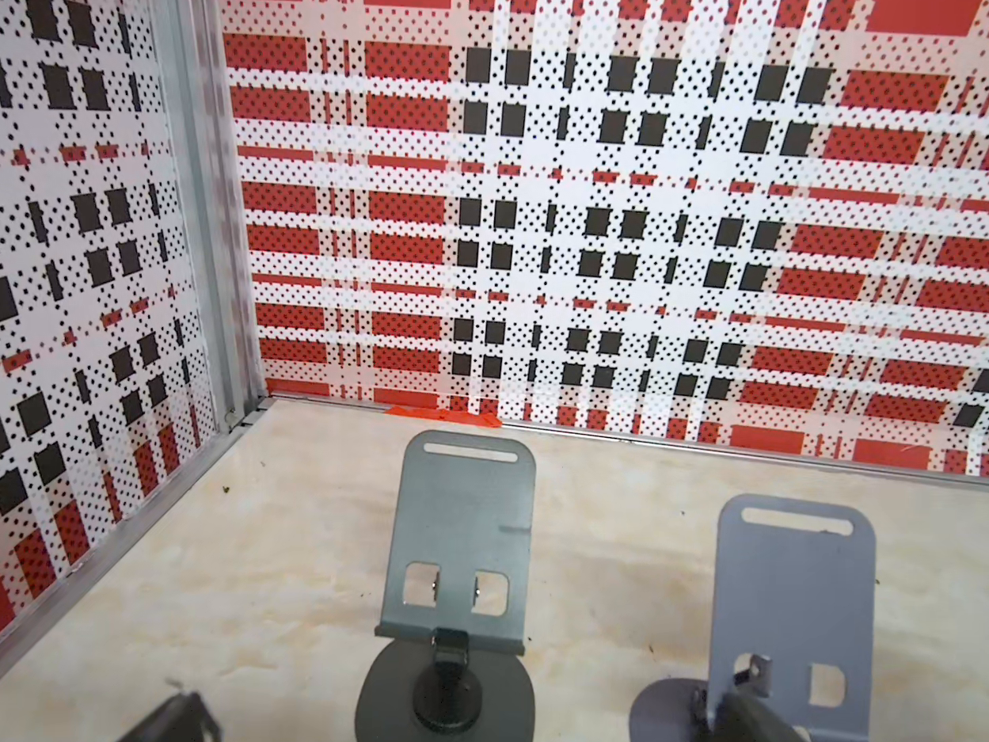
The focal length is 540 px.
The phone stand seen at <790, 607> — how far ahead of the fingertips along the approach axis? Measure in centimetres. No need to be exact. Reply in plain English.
To be level with the phone stand seen at <790, 607>, the gripper must still advance 8 cm.

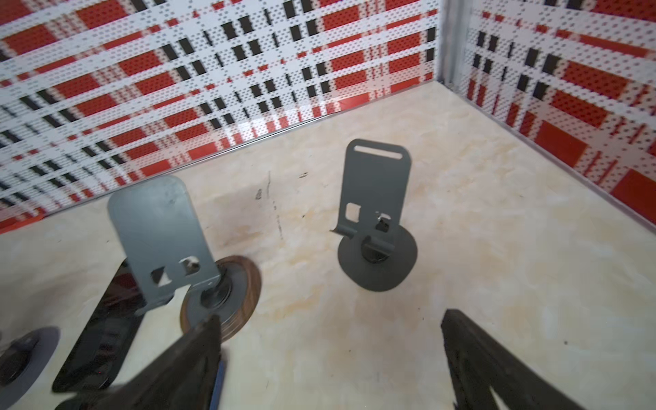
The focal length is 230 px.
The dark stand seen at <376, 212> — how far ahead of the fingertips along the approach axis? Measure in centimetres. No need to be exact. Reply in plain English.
To be level with the dark stand seen at <376, 212>, the gripper must still advance 11 cm.

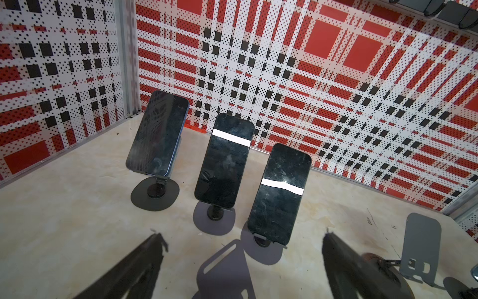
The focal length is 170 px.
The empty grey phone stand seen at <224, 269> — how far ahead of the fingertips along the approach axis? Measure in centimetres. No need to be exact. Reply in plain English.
To be level with the empty grey phone stand seen at <224, 269>, the gripper must still advance 4 cm.

